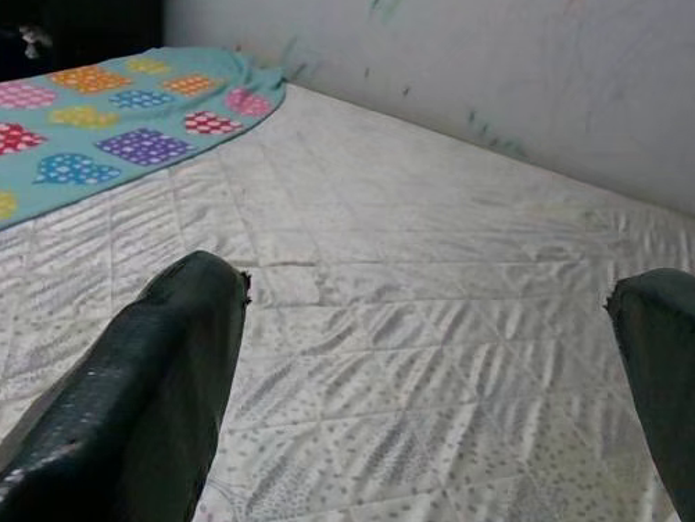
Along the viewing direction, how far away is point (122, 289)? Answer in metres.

0.742 m

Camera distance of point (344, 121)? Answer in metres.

1.408 m

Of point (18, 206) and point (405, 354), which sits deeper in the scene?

Point (18, 206)

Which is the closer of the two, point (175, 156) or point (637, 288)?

Point (637, 288)

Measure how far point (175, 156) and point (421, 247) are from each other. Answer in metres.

0.501 m

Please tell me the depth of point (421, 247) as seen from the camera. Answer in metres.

0.949 m

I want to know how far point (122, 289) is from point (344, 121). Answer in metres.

0.818 m

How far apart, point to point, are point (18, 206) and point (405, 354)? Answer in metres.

0.612 m

